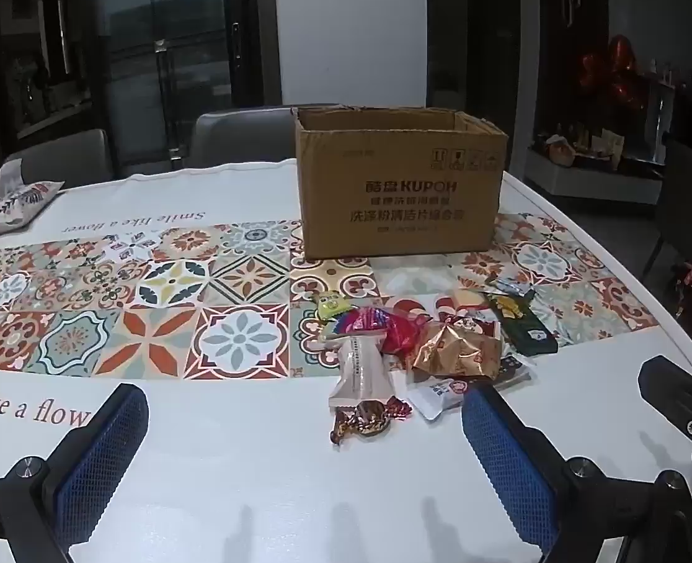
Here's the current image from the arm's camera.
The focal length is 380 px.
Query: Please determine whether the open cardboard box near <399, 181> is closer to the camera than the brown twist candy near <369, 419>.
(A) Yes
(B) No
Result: (B)
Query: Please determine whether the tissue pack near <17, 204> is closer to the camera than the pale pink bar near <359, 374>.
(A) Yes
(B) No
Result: (B)
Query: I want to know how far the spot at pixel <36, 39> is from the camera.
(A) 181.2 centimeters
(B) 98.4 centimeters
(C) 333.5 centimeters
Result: (A)
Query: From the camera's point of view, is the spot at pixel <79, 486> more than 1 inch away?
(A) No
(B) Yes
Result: (B)
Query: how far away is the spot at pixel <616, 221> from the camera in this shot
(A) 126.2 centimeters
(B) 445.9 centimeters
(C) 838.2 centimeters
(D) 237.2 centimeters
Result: (D)
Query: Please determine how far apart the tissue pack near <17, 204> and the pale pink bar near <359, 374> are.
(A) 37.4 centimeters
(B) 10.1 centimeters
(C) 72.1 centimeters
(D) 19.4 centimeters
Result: (C)
